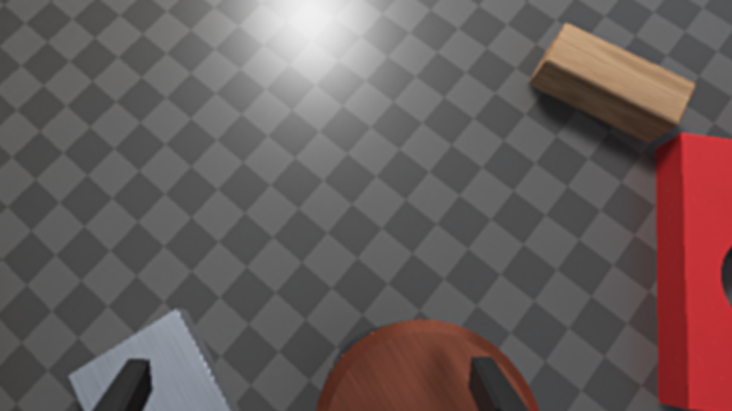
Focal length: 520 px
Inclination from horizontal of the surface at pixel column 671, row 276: 90 degrees
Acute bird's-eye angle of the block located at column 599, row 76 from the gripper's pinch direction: 31 degrees
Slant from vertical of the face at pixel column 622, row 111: 0 degrees
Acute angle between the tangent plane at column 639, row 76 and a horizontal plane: 0 degrees
